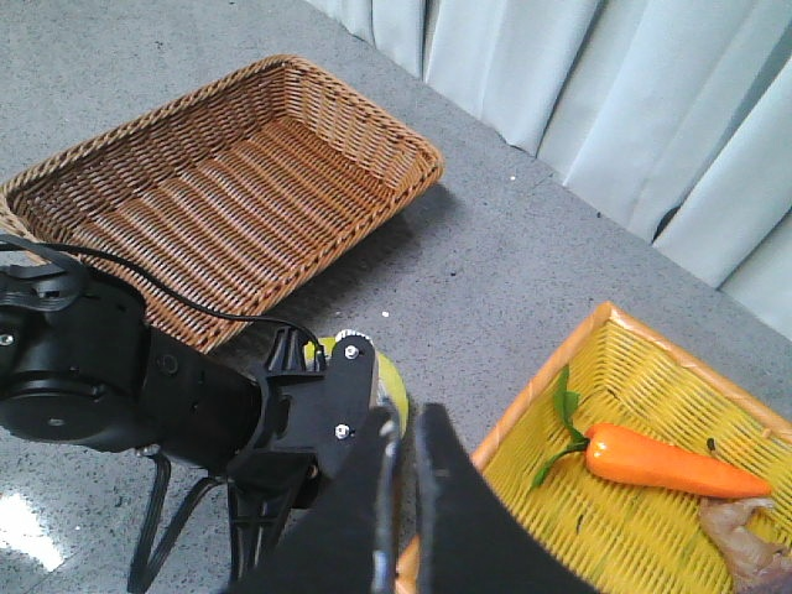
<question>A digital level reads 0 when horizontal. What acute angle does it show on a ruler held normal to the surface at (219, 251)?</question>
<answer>89 degrees.</answer>
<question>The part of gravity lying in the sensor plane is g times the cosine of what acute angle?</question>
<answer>55 degrees.</answer>
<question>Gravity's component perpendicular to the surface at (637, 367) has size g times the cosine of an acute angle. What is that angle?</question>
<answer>63 degrees.</answer>
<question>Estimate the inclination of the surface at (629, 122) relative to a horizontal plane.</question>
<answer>85 degrees.</answer>
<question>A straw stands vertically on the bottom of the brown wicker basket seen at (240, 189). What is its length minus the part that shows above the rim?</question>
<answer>5.6 centimetres.</answer>
